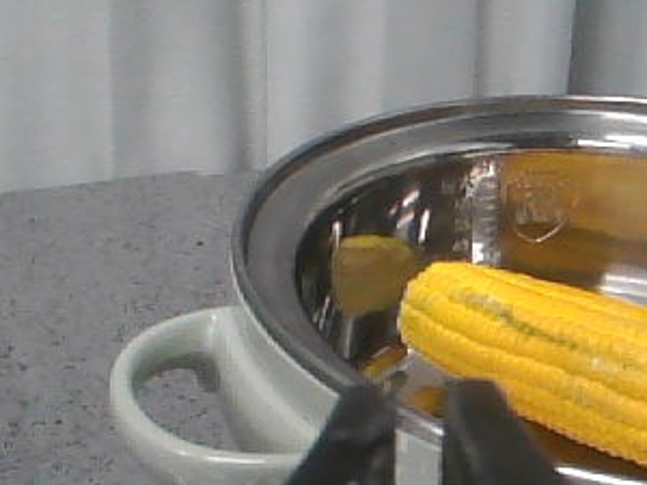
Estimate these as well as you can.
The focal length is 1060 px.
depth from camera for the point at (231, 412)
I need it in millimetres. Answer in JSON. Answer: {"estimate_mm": 267}
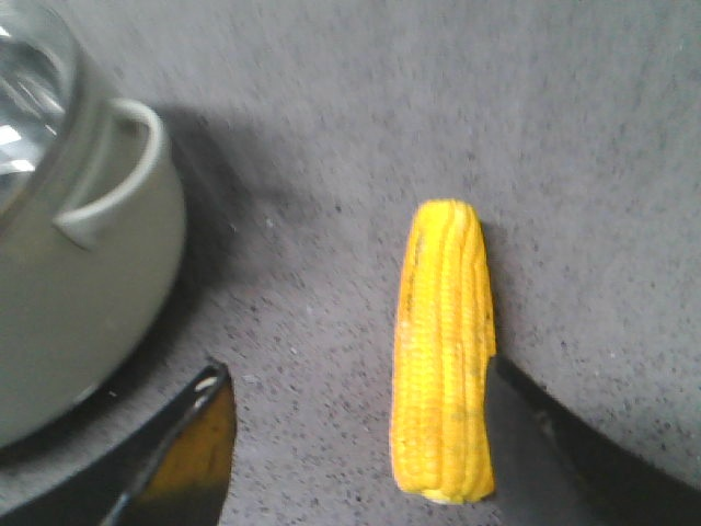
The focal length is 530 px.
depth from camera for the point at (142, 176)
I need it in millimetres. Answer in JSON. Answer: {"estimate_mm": 238}
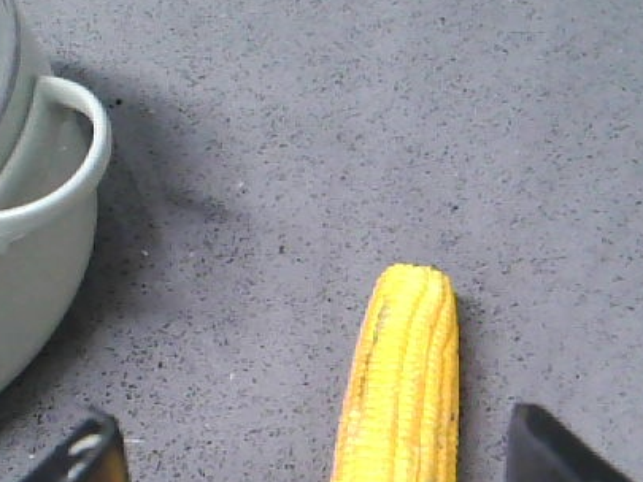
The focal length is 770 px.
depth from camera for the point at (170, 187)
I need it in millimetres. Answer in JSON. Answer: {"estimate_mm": 439}
